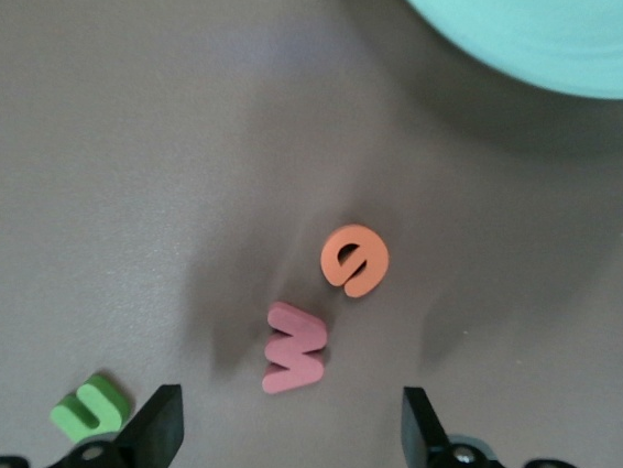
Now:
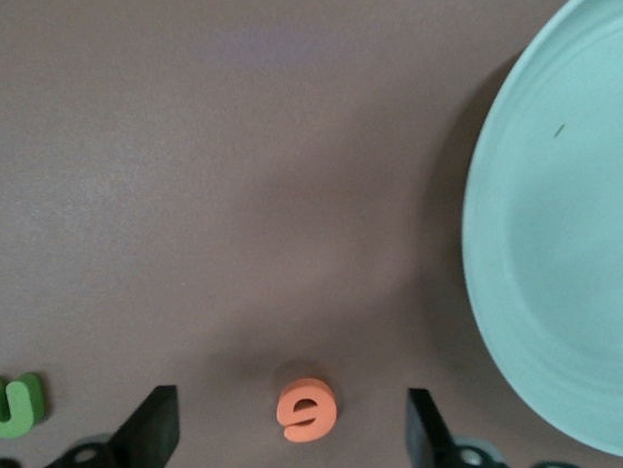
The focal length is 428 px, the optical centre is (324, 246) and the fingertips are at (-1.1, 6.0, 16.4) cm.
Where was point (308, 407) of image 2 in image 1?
[351, 252]
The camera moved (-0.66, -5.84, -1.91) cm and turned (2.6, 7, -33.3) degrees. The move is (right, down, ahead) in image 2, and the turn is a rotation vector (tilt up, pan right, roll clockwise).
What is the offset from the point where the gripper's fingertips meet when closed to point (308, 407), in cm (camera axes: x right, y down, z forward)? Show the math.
Match in image 1: (351, 252)
Lens distortion: small
With the camera's turn undone = (351, 252) rotated by (-2.6, -7, 33.3) degrees = (288, 269)
Disparity in y = 269 − 407 = -138 px
Pixels from centre = 269 − 246 = 23 px
Depth = (focal length × move down − pixels from centre × move ahead) / disparity = (428 × (-5.84) − 23 × (-1.91)) / (-138) = (-2499.52 − (-43.93)) / (-138) = -2455.59 / (-138) = 17.8 cm
Right of the camera = (x − centre x) × depth / focal length = (308 − 324) × 17.8 / 428 = -0.7 cm
Down from the camera = (y − centre y) × depth / focal length = (407 − 246) × 17.8 / 428 = 6.7 cm
From the fingertips = (right, down, depth) − fingertips = (-0.7, 6.7, 17.8) − (-1.1, 6.0, 16.4) = (0.4, 0.7, 1.4) cm
If I closed now, would that point be between the fingertips? maybe
